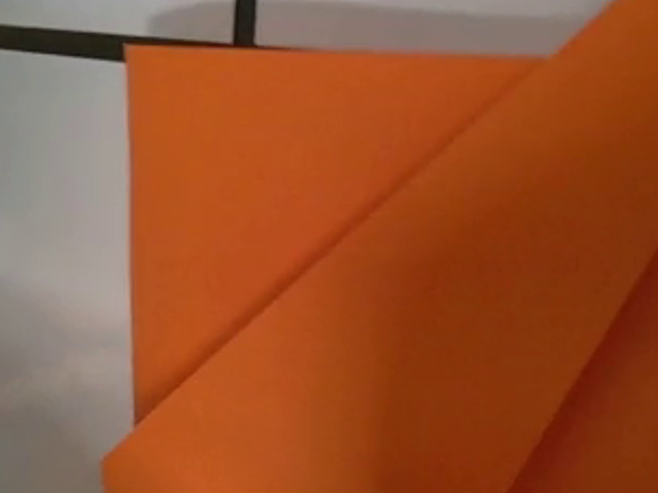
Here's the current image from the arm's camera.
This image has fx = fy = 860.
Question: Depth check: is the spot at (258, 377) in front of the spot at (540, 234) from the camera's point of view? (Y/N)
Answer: N.

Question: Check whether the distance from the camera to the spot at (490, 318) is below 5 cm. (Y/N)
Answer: N.

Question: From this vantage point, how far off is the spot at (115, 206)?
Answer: 13.1 cm.

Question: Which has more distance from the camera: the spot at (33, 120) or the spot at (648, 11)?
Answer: The spot at (33, 120).

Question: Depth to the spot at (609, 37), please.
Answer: 8.4 cm.

